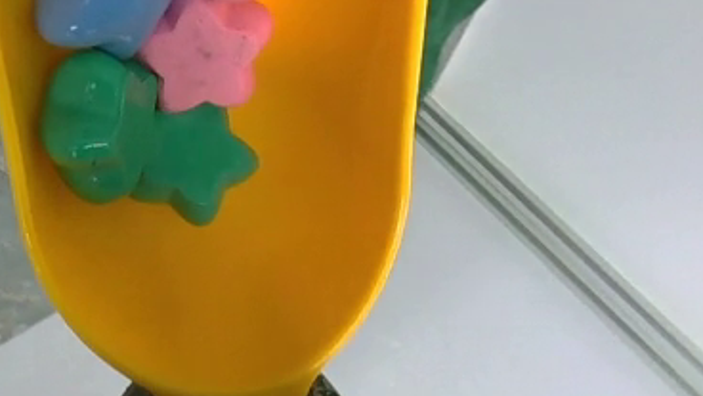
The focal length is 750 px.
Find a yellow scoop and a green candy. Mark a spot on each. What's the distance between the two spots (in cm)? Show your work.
Yellow scoop: at (220, 316), depth ≈ 11.5 cm
Green candy: at (115, 148), depth ≈ 10.3 cm
Offset in the image plane ≈ 2.8 cm
Depth offset = 11.5 − 10.3 = 1.2 cm
Distance = √(offset in the image plane² + depth offset²) = √(2.8² + 1.2²) = 3.0 cm
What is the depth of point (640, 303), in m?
0.674
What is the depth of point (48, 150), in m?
0.104
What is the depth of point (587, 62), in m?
0.605
